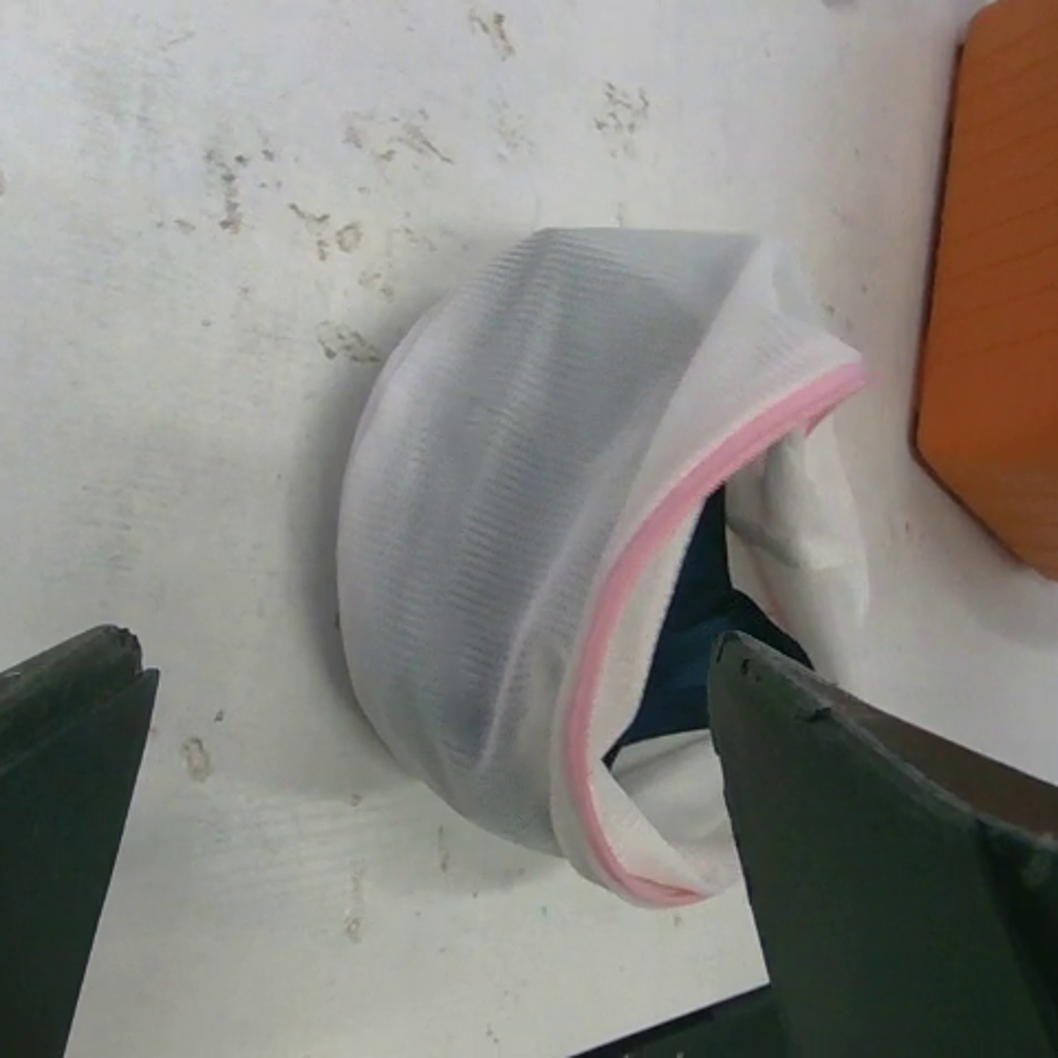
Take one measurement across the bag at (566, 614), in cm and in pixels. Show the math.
True size: about 15.6 cm
Edge pixels: (465, 817), (754, 239)
Size in the image = sqrt((754 - 465)^2 + (817 - 239)^2) = 646 px
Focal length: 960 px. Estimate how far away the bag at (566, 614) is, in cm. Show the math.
Depth = focal length * true size / size in the image = 960 * 15.6 / 646 = 23.2 cm
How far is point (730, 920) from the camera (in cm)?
39.6
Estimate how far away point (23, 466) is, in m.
0.218
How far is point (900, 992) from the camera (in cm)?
8.3
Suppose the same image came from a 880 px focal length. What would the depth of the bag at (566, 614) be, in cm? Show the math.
Depth = focal length * true size / size in the image = 880 * 15.6 / 646 = 21.3 cm
